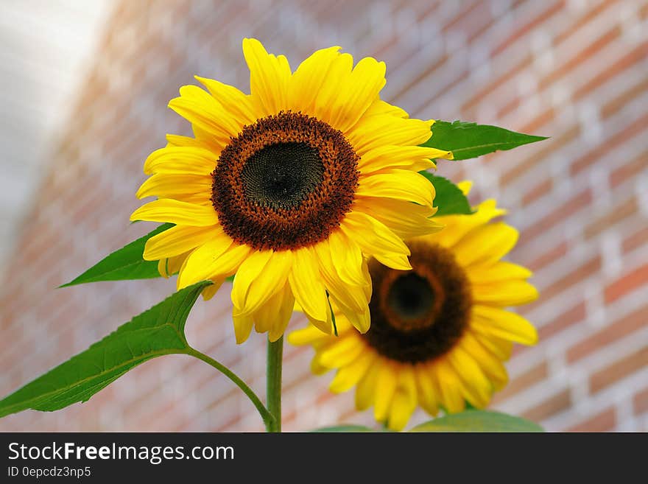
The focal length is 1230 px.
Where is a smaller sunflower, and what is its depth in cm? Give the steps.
Position in the image: (434, 323)
Edges: (357, 398), (516, 239)
Apparent size = √((516 − 357)² + (398 − 239)²) = 225 px
Real size ≈ 14.8 cm
Depth = focal length × real size / apparent size = 1230 × 14.8 / 225 = 80.9 cm
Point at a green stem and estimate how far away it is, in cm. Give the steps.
Position in the image: (275, 382)
Edges: (274, 431), (275, 341)
Apparent size = √((275 − 274)² + (431 − 341)²) = 90 px
Real size ≈ 4.6 cm
Depth = focal length × real size / apparent size = 1230 × 4.6 / 90 = 62.9 cm
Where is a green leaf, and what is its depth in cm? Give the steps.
Position in the image: (479, 423)
Edges: (409, 431), (540, 426)
Apparent size = √((540 − 409)² + (431 − 426)²) = 131 px
Real size ≈ 7.5 cm
Depth = focal length × real size / apparent size = 1230 × 7.5 / 131 = 70.4 cm
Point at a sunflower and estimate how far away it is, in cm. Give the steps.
Position in the image: (289, 189)
Edges: (159, 264), (433, 121)
Apparent size = √((433 − 159)² + (264 − 121)²) = 309 px
Real size ≈ 15.8 cm
Depth = focal length × real size / apparent size = 1230 × 15.8 / 309 = 62.9 cm
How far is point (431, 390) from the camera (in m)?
0.808
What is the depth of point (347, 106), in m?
0.639
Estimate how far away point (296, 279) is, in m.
0.604
